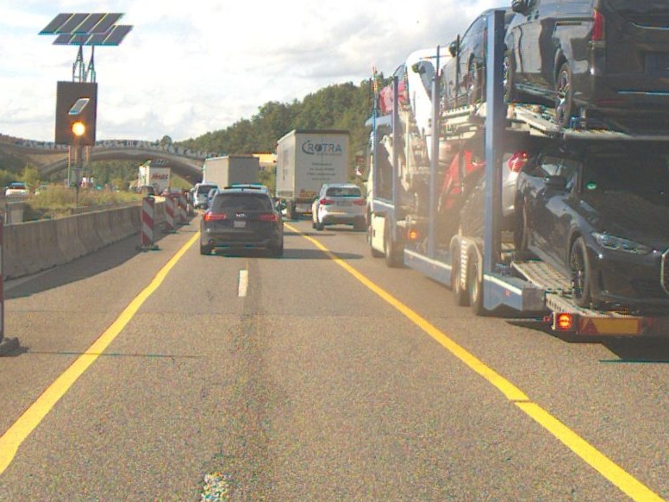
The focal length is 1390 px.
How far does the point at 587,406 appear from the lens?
33.2ft

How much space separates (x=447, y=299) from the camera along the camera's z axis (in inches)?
762

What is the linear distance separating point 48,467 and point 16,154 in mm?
5634

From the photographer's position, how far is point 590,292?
13.2 m

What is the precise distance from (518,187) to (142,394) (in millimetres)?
8243

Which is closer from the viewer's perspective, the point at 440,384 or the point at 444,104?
the point at 440,384

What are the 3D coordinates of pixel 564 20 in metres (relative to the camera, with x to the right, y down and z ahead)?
(2.59, -2.48, 15.70)

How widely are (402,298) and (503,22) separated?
477 centimetres

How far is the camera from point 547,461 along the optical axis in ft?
26.1

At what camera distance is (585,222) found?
533 inches

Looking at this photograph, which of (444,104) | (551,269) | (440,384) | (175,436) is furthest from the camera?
(444,104)

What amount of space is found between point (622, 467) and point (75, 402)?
3.95 metres

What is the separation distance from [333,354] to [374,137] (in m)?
18.5

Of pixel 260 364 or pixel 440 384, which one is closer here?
pixel 440 384

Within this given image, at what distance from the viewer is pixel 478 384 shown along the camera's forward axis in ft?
36.6

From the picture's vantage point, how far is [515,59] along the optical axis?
15923mm

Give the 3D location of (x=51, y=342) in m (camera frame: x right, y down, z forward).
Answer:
(-2.73, 0.84, 13.42)

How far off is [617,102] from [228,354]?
13.9ft

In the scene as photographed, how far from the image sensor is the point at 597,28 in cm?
1314

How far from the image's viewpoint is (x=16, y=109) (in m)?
12.6

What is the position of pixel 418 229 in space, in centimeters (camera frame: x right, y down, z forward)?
(154, -38, 2556)

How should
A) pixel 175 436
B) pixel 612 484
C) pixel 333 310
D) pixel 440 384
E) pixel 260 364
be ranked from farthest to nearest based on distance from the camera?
pixel 333 310 → pixel 260 364 → pixel 440 384 → pixel 175 436 → pixel 612 484

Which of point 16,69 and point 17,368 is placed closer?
point 17,368
